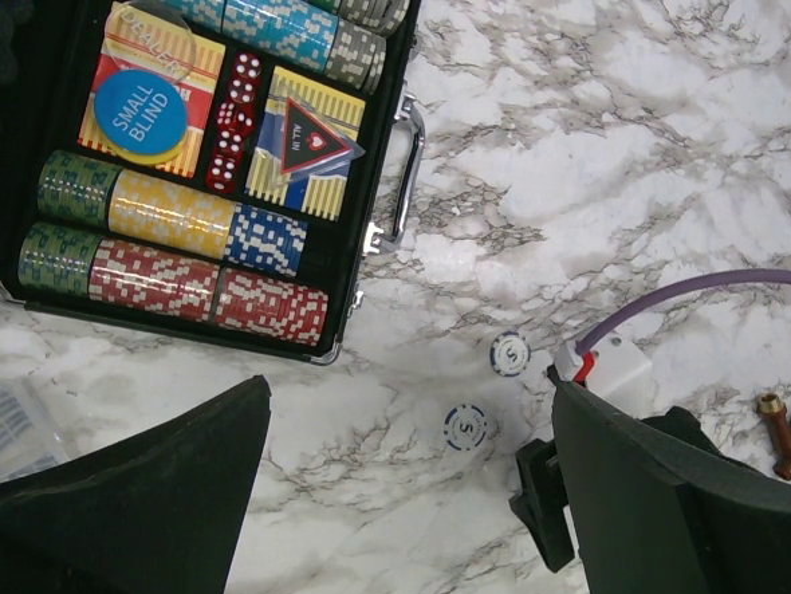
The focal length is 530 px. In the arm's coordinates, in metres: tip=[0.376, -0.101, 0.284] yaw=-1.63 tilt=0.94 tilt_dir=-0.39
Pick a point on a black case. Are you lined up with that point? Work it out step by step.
Black case: at (58, 46)
Where the gripper would land if it went straight down: (288, 355)
Error right in the picture ≈ -0.130 m
Error up in the picture ≈ 0.183 m
Picture right, in the arm's axes = (cos(yaw), sin(yaw)) = (cos(-1.63), sin(-1.63)) = (-0.059, -0.998)
Picture up, in the arm's axes = (-sin(yaw), cos(yaw)) = (0.998, -0.059)
Move = error right × picture right + error up × picture up = -0.130 × (-0.059, -0.998) + 0.183 × (0.998, -0.059) = (0.190, 0.119) m
Goal = tip + move = (0.376, -0.101) + (0.190, 0.119) = (0.566, 0.018) m
Distance to move = √(0.190² + 0.119²) = 0.224 m
Lined up (within 0.02 m)? 0.224 ≥ 0.02, so no
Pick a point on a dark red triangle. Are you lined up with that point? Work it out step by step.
Dark red triangle: at (311, 141)
Where the gripper would land if it went straight down: (288, 355)
Error right in the picture ≈ 0.014 m
Error up in the picture ≈ 0.146 m
Picture right, in the arm's axes = (cos(yaw), sin(yaw)) = (cos(-1.63), sin(-1.63)) = (-0.059, -0.998)
Picture up, in the arm's axes = (-sin(yaw), cos(yaw)) = (0.998, -0.059)
Move = error right × picture right + error up × picture up = 0.014 × (-0.059, -0.998) + 0.146 × (0.998, -0.059) = (0.145, -0.023) m
Goal = tip + move = (0.376, -0.101) + (0.145, -0.023) = (0.521, -0.124) m
Distance to move = √(0.145² + (-0.023)²) = 0.147 m
Lined up (within 0.02 m)? 0.147 ≥ 0.02, so no
